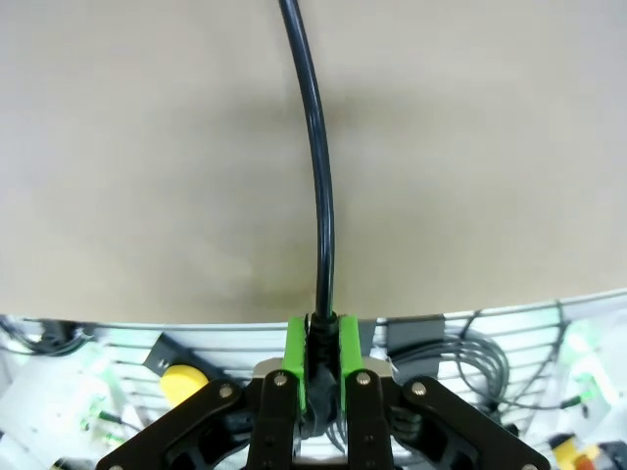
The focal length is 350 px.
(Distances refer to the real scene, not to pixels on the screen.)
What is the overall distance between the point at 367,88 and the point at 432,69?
30 mm

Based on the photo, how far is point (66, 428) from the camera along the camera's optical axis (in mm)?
330

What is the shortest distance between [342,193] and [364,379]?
0.278 ft

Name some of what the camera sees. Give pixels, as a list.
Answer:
- wire tray [490, 361]
- cable [319, 177]

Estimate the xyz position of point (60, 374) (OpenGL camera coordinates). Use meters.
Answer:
(-0.337, -0.176, -0.364)

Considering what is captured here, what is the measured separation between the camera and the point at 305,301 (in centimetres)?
18.0

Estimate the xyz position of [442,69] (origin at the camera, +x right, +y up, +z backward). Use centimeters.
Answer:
(5.5, 7.4, -13.4)

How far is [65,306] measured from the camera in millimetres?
194

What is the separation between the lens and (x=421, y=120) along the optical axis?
143 mm

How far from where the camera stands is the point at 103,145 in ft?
0.503

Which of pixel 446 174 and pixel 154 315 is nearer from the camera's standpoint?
pixel 446 174

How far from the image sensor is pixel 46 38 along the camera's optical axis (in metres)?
0.130

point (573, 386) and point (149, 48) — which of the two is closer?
point (149, 48)

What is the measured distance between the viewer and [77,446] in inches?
13.07

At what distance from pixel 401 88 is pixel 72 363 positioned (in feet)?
1.592

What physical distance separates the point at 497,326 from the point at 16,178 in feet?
1.485

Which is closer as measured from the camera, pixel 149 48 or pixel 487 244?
pixel 149 48

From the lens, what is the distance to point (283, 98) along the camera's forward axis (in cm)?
14.3
